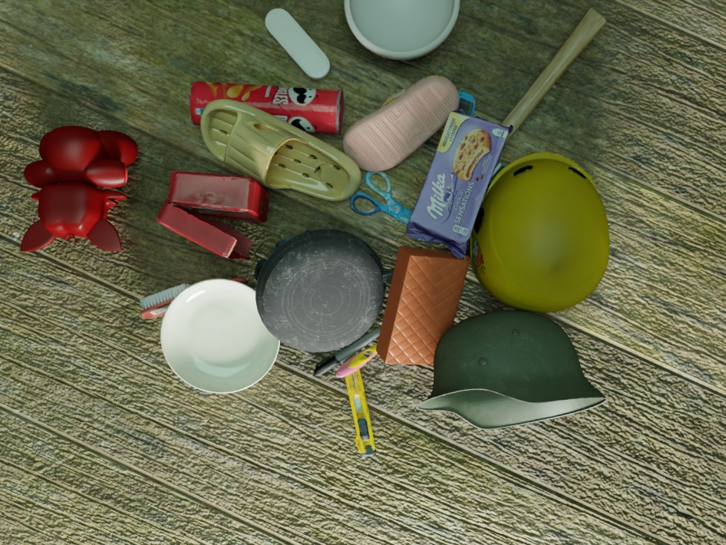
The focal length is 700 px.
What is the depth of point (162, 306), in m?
1.099
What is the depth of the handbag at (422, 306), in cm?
106.6
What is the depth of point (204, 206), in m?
0.993
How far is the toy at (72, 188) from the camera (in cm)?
107.9
